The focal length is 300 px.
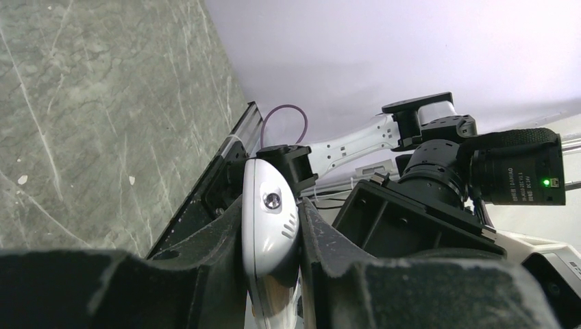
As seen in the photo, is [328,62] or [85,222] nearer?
[85,222]

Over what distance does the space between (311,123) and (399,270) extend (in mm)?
750

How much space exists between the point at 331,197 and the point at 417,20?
48.1 cm

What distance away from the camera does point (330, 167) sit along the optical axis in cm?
49.7

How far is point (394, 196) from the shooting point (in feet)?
0.67

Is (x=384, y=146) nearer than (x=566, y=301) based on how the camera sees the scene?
No

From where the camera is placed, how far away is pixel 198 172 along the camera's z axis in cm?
45.9

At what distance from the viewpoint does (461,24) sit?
0.62 meters

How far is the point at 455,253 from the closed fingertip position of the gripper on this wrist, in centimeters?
11.7

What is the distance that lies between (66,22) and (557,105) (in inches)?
37.96

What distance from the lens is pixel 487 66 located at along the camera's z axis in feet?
2.18

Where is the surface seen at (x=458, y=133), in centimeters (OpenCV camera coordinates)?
(17.1, -3.4, 29.9)

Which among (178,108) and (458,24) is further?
(458,24)

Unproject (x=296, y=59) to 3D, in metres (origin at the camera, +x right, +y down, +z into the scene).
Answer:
(0.015, -0.248, 0.684)

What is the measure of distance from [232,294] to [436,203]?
0.17m

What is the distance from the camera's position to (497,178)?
0.790 feet

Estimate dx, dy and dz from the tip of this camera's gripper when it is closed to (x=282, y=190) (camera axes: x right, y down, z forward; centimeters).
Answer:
(0.3, -0.8, -4.1)

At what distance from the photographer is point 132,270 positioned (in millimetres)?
40

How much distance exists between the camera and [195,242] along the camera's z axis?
86 millimetres

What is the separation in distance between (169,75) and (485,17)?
635 millimetres

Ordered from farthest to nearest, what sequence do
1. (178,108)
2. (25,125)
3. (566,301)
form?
(178,108)
(25,125)
(566,301)

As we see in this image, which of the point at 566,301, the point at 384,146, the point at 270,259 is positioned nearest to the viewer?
the point at 270,259

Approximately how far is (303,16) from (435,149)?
480 millimetres

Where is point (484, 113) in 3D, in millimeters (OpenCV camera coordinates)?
(485, -132, 731)

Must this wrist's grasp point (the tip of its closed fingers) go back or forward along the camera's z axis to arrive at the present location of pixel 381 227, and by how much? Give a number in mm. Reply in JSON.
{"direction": "forward", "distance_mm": 50}

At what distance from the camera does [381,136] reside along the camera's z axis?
531 mm

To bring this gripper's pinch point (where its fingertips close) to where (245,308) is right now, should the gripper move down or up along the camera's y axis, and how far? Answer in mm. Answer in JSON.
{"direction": "down", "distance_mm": 39}
